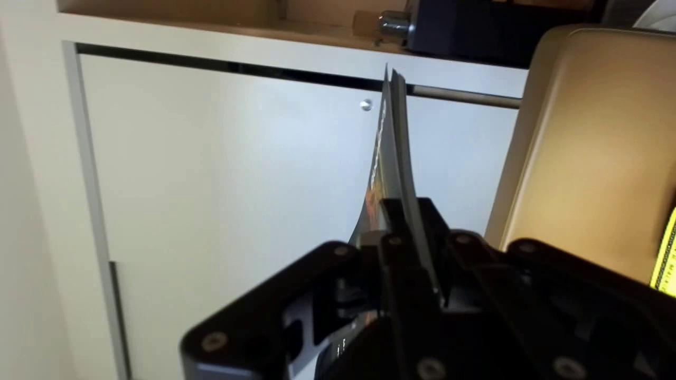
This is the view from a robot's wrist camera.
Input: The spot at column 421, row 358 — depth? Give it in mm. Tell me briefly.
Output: The range from the camera to the spot at column 421, row 358 is 72 millimetres.
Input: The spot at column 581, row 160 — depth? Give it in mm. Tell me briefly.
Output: The range from the camera to the spot at column 581, row 160 is 633 millimetres.
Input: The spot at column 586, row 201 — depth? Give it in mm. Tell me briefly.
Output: The range from the camera to the spot at column 586, row 201 is 660 millimetres.
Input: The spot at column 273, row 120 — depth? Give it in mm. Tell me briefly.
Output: The range from the camera to the spot at column 273, row 120 is 1973 millimetres.
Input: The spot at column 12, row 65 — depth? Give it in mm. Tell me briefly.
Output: The range from the camera to the spot at column 12, row 65 is 2050 millimetres.
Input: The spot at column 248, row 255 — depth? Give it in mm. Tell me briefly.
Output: The range from the camera to the spot at column 248, row 255 is 2256 millimetres.
